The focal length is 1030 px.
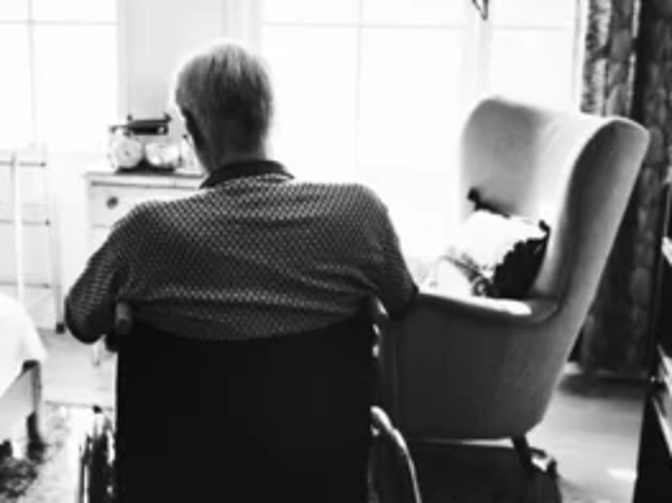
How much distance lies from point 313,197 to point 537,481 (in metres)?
1.63

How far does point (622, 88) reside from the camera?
3.71 metres

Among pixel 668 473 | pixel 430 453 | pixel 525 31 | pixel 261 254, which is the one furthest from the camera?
pixel 525 31

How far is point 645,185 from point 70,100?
7.57 ft

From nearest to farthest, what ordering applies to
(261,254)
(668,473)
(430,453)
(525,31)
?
1. (261,254)
2. (668,473)
3. (430,453)
4. (525,31)

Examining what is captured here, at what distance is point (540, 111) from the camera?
10.7 ft

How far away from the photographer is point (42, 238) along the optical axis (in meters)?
4.43

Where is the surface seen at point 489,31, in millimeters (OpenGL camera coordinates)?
(562, 821, -3936)

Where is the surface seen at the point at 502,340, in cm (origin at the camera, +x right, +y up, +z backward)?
(44, -24, -284)

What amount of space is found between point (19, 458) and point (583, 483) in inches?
66.6

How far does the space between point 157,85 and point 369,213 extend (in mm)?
2478

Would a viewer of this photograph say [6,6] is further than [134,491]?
Yes

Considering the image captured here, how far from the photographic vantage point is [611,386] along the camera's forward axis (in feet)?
12.8

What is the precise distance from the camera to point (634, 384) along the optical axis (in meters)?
3.94

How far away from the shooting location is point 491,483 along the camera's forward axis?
310 cm

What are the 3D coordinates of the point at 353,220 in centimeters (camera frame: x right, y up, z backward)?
(3, 6, -186)

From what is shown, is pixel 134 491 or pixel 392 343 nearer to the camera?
pixel 134 491

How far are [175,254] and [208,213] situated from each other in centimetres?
9

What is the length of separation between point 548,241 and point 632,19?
116cm

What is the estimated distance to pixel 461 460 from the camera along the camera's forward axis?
3.24 meters

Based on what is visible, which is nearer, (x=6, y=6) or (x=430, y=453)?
(x=430, y=453)

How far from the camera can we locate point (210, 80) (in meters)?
1.98

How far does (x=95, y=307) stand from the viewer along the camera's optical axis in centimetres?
178
